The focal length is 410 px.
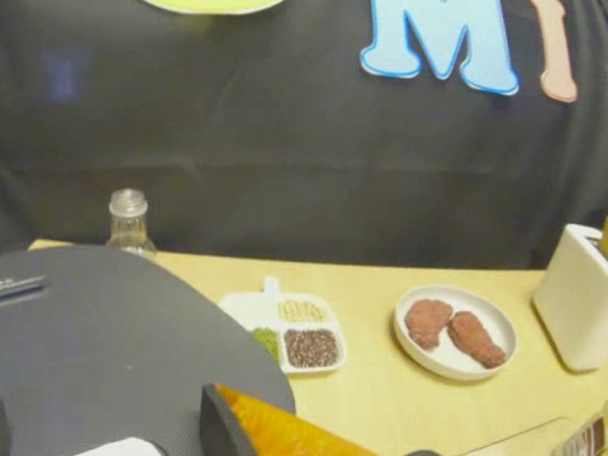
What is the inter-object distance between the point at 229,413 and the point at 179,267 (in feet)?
1.823

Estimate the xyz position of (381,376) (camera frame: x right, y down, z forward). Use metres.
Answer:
(0.117, 0.202, 0.478)

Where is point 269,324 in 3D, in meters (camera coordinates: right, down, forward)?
(-0.039, 0.143, 0.523)

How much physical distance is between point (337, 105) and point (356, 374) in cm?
48.0

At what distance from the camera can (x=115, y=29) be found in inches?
20.42

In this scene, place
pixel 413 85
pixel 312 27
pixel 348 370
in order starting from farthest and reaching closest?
1. pixel 413 85
2. pixel 312 27
3. pixel 348 370

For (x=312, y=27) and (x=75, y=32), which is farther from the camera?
(x=312, y=27)

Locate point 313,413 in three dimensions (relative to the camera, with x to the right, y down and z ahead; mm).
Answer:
(32, 220, 401)

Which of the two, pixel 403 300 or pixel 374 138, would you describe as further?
pixel 374 138

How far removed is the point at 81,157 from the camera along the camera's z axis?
0.595 meters

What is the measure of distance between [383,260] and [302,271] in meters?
0.234

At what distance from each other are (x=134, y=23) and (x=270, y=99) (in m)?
0.263

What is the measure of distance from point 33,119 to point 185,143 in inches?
10.54

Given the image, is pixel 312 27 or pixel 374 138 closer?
pixel 312 27

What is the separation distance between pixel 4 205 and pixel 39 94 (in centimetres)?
25.6

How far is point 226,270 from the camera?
671 mm

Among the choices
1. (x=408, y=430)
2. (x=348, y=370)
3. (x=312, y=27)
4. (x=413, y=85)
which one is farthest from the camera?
(x=413, y=85)

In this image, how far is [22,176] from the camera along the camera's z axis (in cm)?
57.4

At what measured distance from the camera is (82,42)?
508 mm

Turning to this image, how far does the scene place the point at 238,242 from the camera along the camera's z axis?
0.763 m

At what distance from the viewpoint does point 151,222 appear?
0.690 meters

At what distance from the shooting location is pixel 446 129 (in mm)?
754

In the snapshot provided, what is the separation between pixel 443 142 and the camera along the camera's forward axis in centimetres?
76.4
